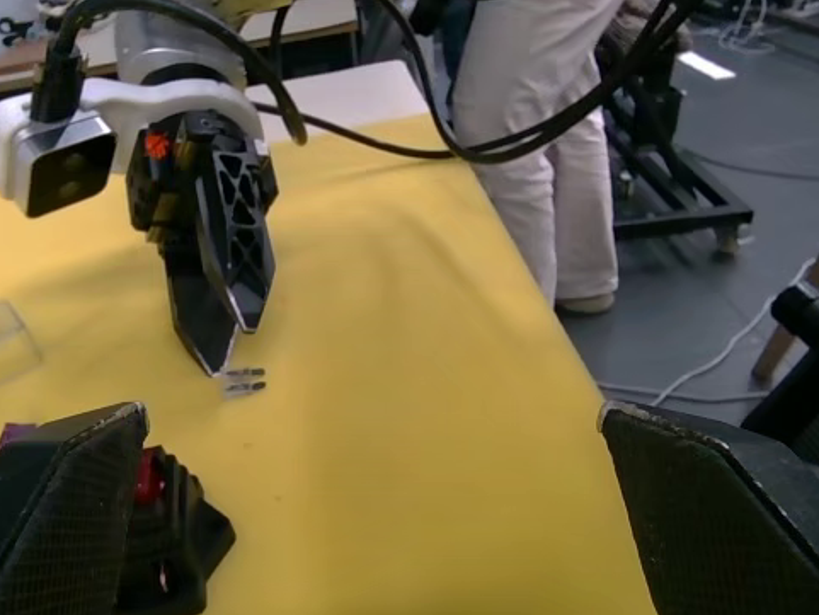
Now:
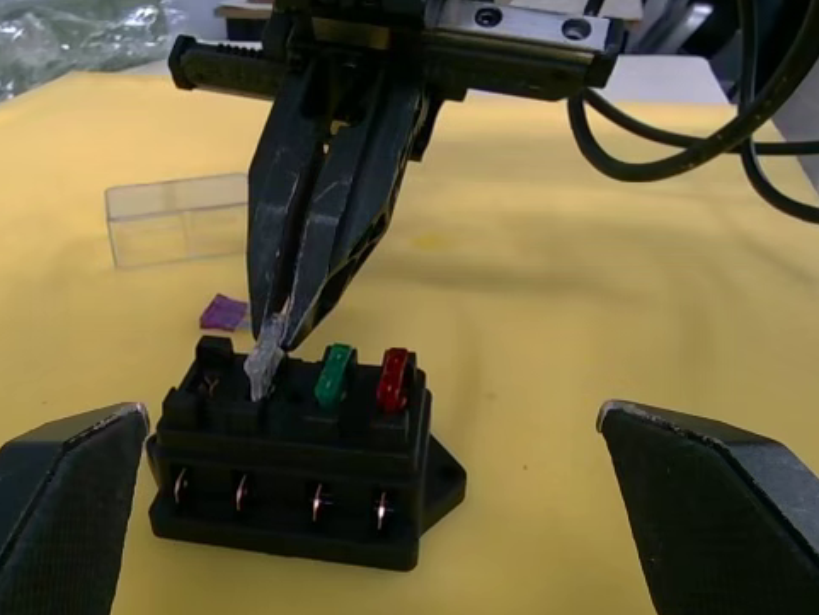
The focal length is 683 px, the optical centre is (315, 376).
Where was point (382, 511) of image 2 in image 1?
[163, 578]
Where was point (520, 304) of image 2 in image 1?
[263, 352]
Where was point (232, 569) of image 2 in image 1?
out of view
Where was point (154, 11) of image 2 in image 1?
out of view
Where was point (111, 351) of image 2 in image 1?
out of view
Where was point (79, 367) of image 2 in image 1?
out of view
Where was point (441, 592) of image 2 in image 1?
out of view
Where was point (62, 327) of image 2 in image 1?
out of view
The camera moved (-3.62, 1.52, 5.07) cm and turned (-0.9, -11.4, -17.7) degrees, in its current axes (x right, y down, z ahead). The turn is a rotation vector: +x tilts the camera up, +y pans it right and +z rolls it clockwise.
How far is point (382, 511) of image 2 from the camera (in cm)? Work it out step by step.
Match in image 1: (163, 578)
Lens distortion: small
With the camera's turn undone = (163, 578) rotated by (0.9, 11.4, 17.7) degrees = (249, 527)
Parallax in x = 249 - 382 = -133 px
Pixels from centre = 249 - 315 = -66 px
Depth = (focal length × move right - pixels from centre × move ahead) / parallax = (683 × (-3.62) - (-66) × 5.07) / (-133) = (-2472.46 - (-334.62)) / (-133) = -2137.84 / (-133) = 16.1 cm
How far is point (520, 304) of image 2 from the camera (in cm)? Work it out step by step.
Match in image 1: (263, 352)
Lens distortion: small
With the camera's turn undone = (263, 352) rotated by (0.9, 11.4, 17.7) degrees = (409, 347)
Parallax in x = 409 - 520 = -111 px
Pixels from centre = 409 - 315 = 94 px
Depth = (focal length × move right - pixels from centre × move ahead) / parallax = (683 × (-3.62) - 94 × 5.07) / (-111) = (-2472.46 - 476.58) / (-111) = -2949.04 / (-111) = 26.6 cm
